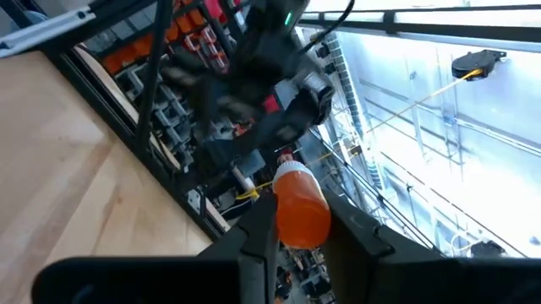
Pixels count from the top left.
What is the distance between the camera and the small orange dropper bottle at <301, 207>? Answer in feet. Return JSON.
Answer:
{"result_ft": 0.3}
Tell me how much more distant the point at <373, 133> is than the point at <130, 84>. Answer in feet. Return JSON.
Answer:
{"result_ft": 8.8}
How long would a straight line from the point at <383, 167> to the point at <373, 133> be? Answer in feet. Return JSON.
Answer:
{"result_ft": 2.1}
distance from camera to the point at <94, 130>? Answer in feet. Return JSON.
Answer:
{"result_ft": 1.6}
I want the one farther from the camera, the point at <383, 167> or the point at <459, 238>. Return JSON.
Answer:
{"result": "point at <383, 167>"}
